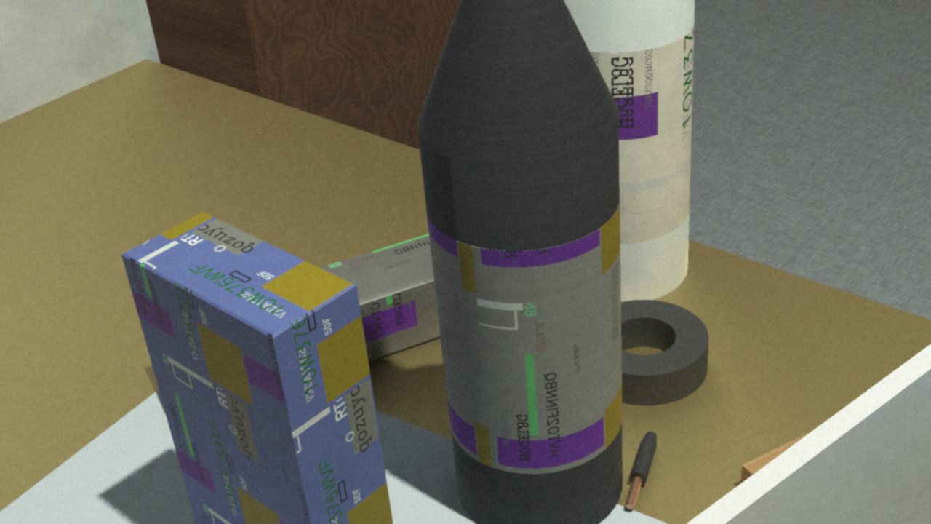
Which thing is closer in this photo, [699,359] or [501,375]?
[501,375]

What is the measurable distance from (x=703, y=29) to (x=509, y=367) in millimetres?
2318

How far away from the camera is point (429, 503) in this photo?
1.795 feet

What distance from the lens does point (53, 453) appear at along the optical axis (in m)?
0.60

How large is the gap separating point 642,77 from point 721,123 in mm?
1739

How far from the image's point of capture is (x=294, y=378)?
0.41 meters

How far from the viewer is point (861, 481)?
0.34m

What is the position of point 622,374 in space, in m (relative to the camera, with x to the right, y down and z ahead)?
(0.077, 0.055, 0.587)

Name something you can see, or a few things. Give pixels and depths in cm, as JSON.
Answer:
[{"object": "plug", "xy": [641, 466], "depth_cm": 54.5}]

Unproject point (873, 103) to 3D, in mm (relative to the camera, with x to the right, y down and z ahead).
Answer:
(779, -302, 2297)

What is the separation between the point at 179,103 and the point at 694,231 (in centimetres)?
118.9

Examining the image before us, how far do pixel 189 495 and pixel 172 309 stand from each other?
11.2cm

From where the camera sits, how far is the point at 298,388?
0.41 meters

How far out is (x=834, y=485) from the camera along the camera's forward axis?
325mm

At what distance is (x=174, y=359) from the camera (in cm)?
46.0

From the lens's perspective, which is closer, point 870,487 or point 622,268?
point 870,487

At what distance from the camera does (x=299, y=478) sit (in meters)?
0.43

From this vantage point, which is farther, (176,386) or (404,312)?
(404,312)
